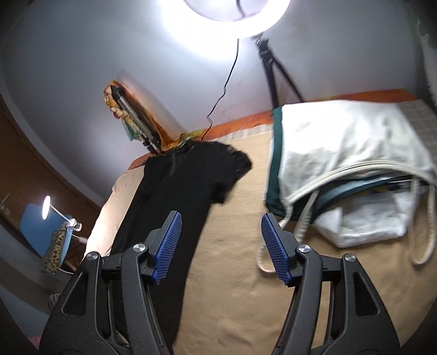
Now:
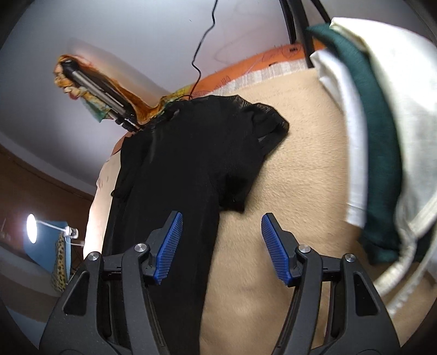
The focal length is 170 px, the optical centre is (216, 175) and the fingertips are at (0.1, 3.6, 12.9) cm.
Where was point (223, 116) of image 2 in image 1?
[219, 155]
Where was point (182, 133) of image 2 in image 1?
[195, 162]
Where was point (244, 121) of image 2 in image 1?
[230, 160]
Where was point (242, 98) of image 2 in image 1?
[232, 147]
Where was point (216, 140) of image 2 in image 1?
[215, 167]
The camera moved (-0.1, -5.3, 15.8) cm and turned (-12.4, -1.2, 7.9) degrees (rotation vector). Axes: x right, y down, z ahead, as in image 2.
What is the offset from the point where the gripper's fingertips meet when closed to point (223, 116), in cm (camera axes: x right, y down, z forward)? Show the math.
In image 1: (219, 155)
Lens distortion: small
Without the rotation = (219, 155) rotated by (12.4, 1.2, -7.9) degrees = (217, 116)
Disparity in x = 217 - 223 = -6 px, too small to triangulate
Estimated depth ≈ 19.7 cm
Right of the camera ≈ 0.8 cm
Down from the camera ≈ -7.1 cm
From the fingertips = (right, down, depth) - fingertips = (0.8, -7.1, 19.7) - (0.1, 3.6, 12.9) = (0.7, -10.7, 6.8) cm
Between the fingers? no
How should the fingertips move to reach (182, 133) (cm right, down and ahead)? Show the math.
In image 1: (195, 162)
Lens distortion: too large to triangulate
Estimated depth ≈ 24.3 cm
Right of the camera ≈ -5.1 cm
Down from the camera ≈ -6.2 cm
From the fingertips = (right, down, depth) - fingertips = (-5.1, -6.2, 24.3) - (0.1, 3.6, 12.9) = (-5.2, -9.8, 11.4) cm
Between the fingers? no
